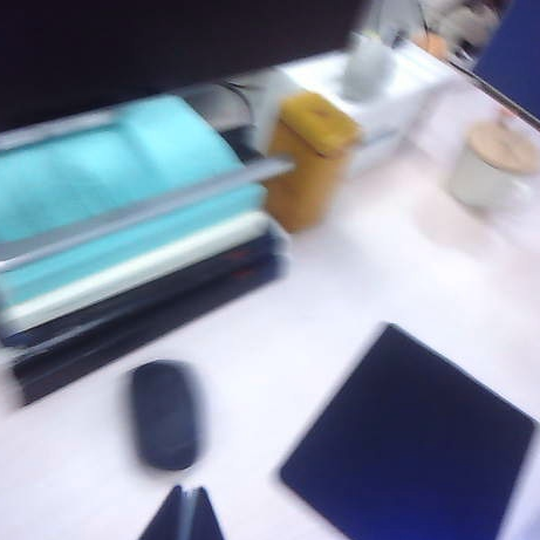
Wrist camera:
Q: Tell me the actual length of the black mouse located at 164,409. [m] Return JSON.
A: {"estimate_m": 0.092}
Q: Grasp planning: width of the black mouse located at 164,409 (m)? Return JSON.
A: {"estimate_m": 0.050}
